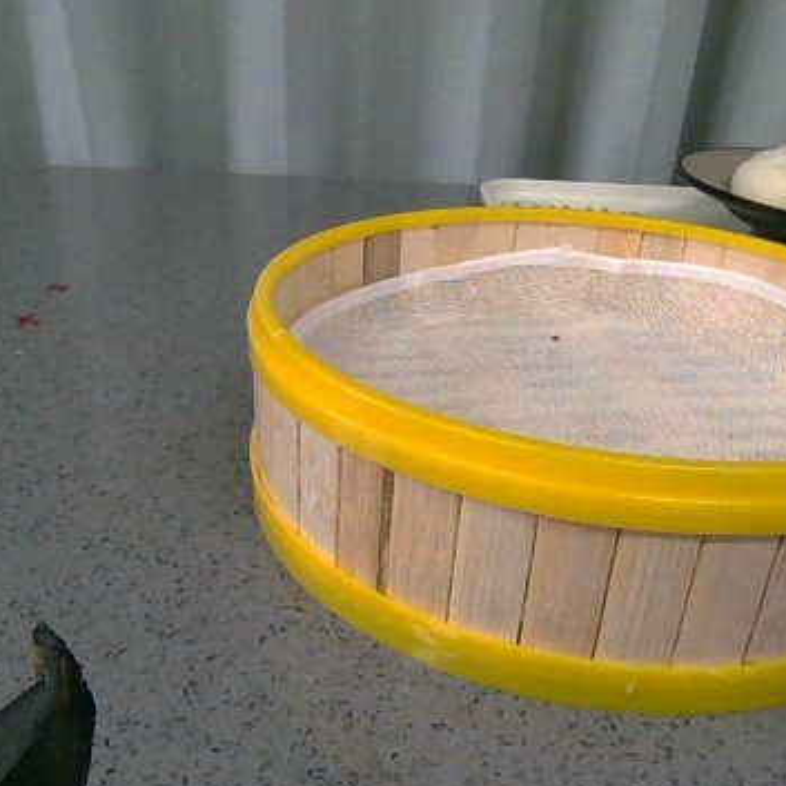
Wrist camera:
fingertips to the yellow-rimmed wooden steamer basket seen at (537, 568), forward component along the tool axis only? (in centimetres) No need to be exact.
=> 9 centimetres
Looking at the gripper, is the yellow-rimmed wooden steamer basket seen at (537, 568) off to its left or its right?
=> right
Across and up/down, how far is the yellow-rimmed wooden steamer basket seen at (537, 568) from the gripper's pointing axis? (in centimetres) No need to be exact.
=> 3 centimetres right, then 4 centimetres down
